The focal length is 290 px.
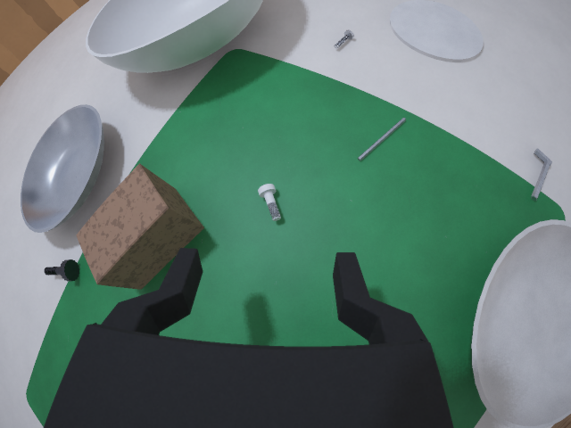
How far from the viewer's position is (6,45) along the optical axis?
35.8 cm

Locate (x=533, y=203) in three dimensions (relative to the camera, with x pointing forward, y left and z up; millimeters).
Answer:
(159, -180, 7)

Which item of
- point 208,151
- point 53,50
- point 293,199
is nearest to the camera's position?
point 293,199

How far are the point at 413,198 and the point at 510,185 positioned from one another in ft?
0.26

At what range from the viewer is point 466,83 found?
196 millimetres

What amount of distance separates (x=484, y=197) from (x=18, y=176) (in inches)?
20.41

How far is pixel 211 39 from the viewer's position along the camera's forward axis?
0.641ft

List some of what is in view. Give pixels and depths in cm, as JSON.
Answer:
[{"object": "hex key", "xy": [542, 175], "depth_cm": 15.8}, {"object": "box", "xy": [136, 231], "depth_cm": 15.4}, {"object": "bowl", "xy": [526, 330], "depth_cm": 13.5}, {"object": "bolt", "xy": [269, 200], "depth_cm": 18.8}]

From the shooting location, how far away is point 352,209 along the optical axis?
18.5 cm

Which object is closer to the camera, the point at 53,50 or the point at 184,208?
the point at 184,208

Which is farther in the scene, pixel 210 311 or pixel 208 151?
pixel 208 151

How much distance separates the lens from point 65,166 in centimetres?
25.1

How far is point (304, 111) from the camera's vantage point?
21.2cm

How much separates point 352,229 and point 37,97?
50.8 centimetres

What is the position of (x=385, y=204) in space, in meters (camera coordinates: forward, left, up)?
(0.181, -0.065, 0.006)

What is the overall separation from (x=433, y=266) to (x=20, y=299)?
15.86 inches

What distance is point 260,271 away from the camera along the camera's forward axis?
0.18 meters

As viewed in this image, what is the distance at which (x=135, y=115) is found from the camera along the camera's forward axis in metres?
0.25
